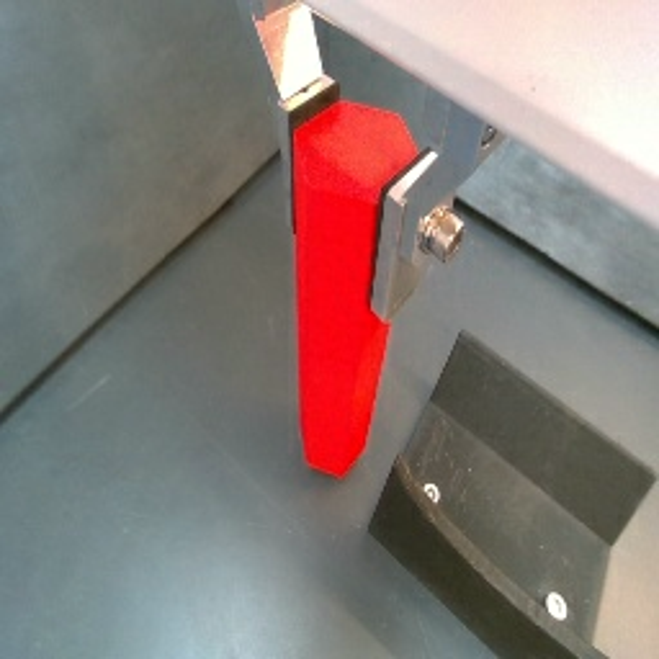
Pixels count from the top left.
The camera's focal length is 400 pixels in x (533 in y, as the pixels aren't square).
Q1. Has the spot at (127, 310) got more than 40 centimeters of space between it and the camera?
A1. nope

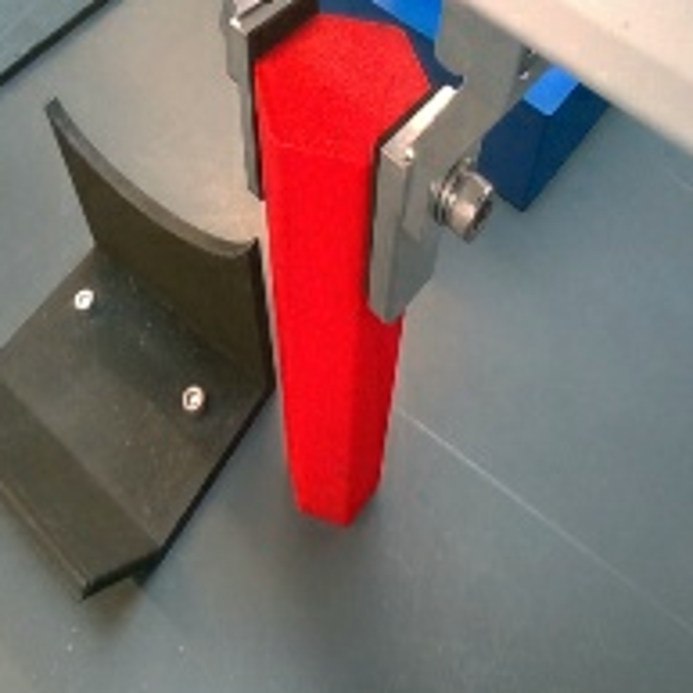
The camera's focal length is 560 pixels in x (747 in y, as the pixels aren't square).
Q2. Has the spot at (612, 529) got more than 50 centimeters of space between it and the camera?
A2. nope

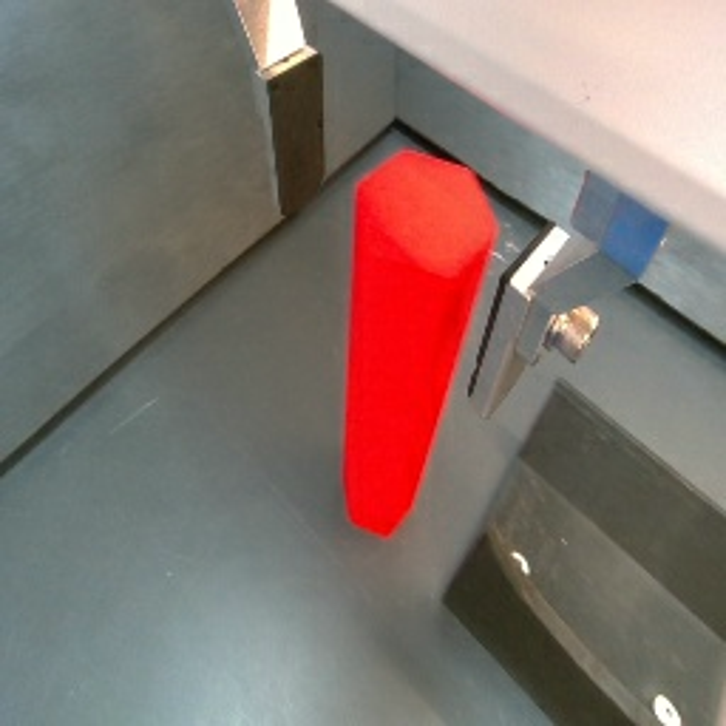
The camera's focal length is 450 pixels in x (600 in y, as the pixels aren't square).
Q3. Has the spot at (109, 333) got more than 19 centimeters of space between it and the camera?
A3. yep

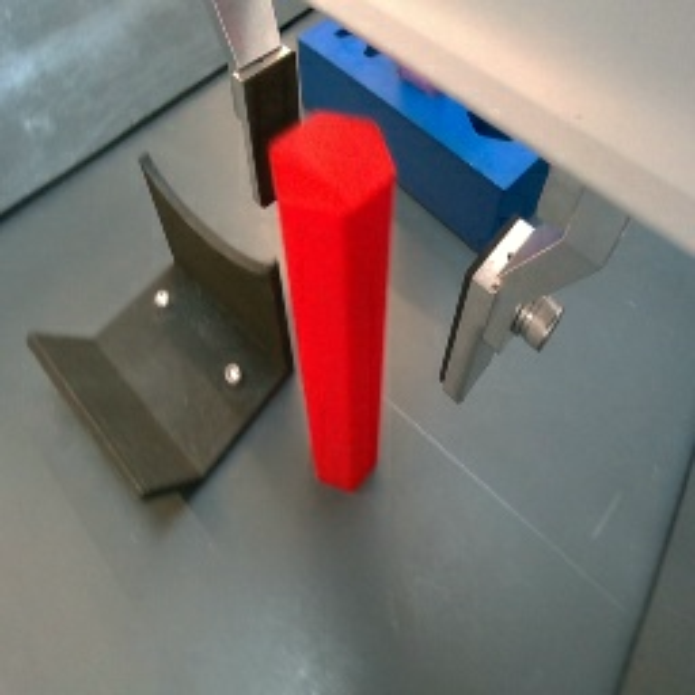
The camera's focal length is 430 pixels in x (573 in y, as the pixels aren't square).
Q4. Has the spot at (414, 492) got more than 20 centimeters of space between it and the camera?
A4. yep

